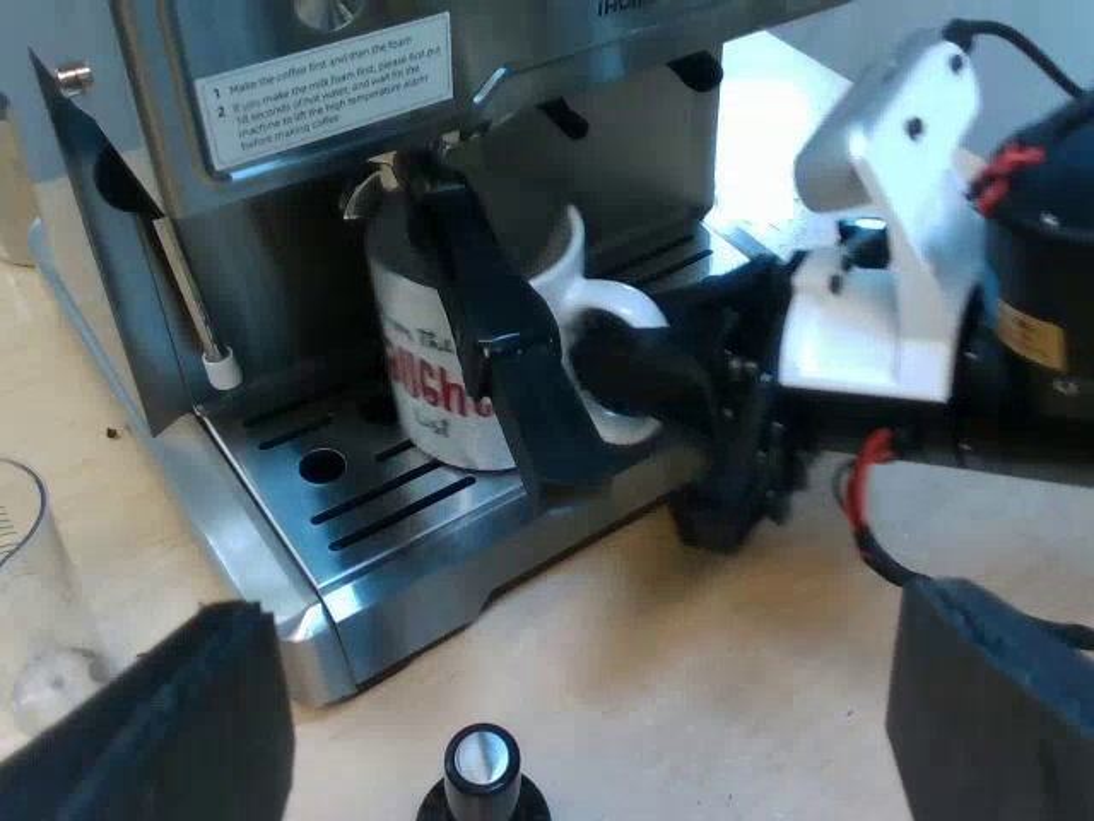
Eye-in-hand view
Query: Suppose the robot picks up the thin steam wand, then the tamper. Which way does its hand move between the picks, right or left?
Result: Right
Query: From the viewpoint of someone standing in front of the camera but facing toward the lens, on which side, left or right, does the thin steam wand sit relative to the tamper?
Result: Right
